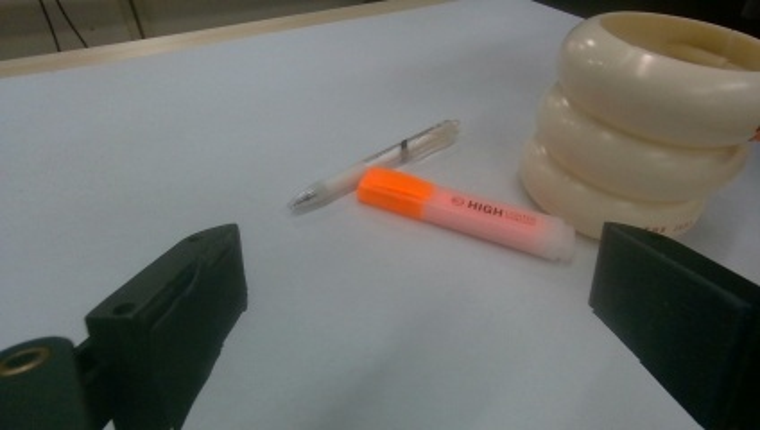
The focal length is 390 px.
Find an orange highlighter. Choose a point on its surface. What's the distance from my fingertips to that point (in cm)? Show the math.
Where the fingertips would meet: pixel (413, 241), depth ≈ 11.4 cm
Orange highlighter: pixel (536, 233), depth ≈ 20.4 cm
Forward = object depth - fingertip depth = 20.4 - 11.4 = 9.0 cm
Right of the fingertips ≈ 7.3 cm
Down from the fingertips ≈ 0.2 cm
Straight-line distance = √(forward² + right² + down²) = √(9.0² + 7.3² + 0.2²) = 11.6 cm
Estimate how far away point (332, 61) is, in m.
0.369
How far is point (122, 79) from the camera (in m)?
0.315
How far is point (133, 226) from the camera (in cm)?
20.6
